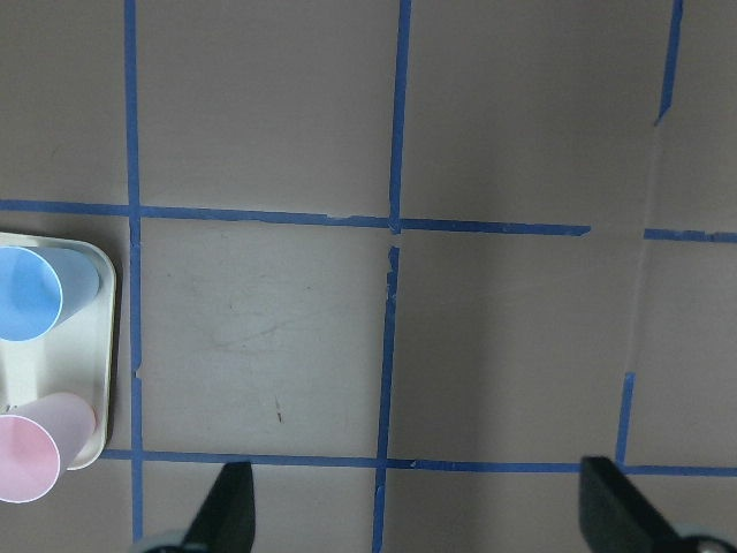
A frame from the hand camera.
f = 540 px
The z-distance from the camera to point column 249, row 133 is 0.48 metres.
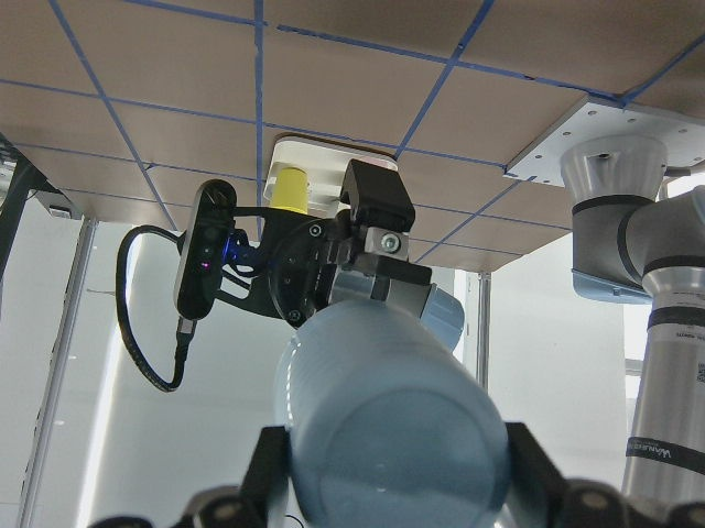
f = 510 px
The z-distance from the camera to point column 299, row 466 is 0.14 metres.
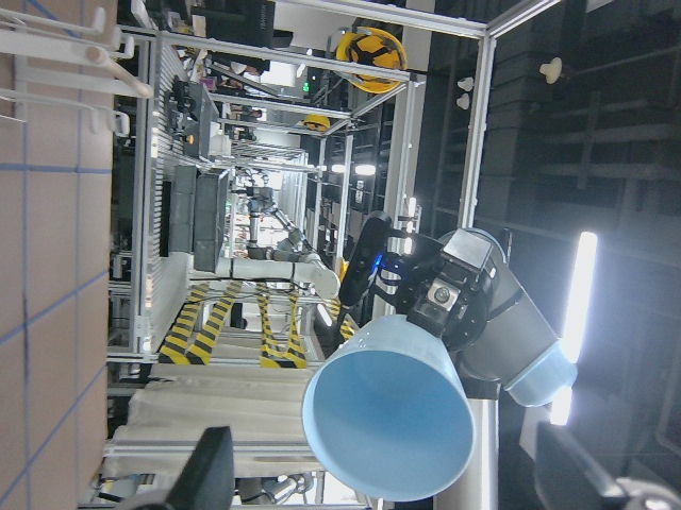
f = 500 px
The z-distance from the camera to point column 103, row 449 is 1.20 metres.
